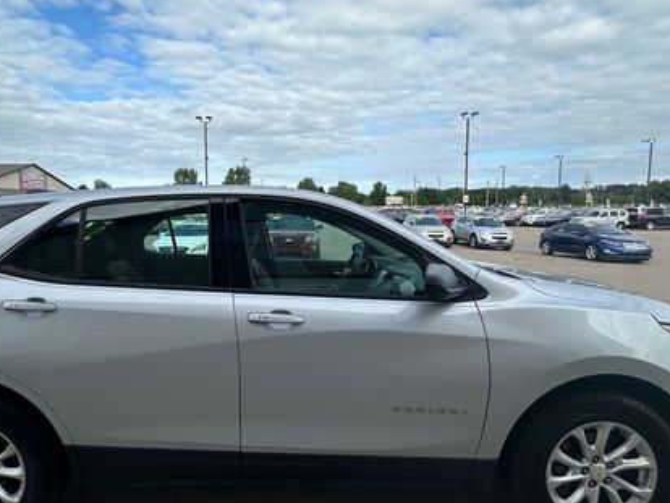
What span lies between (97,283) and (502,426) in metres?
2.08

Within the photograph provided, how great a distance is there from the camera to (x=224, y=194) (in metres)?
2.81

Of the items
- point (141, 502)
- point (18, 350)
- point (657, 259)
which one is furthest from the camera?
point (657, 259)

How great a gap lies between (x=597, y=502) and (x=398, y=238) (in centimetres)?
161

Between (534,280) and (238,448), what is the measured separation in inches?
71.6

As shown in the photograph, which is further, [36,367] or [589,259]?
[589,259]

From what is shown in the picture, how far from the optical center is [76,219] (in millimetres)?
2679

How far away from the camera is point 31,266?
2.58m

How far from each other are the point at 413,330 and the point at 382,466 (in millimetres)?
686

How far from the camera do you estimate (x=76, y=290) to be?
252 cm

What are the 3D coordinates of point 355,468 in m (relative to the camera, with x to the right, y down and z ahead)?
(0.09, 1.05, 2.65)

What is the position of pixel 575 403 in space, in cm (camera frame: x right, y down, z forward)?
(113, 72, 270)

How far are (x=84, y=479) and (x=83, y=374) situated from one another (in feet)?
1.83

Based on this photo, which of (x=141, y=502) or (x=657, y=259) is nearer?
(x=141, y=502)

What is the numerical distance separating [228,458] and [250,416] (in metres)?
0.24

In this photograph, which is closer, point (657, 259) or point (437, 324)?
point (437, 324)

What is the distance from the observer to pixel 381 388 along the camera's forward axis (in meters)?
2.61

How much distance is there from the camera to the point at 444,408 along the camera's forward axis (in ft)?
8.69

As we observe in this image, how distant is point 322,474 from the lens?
2643 millimetres

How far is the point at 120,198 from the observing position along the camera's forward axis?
9.19 ft

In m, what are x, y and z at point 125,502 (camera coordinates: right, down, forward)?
(-1.21, 1.44, 3.03)

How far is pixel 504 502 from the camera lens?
323 cm

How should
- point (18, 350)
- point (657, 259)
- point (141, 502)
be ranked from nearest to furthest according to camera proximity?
1. point (18, 350)
2. point (141, 502)
3. point (657, 259)
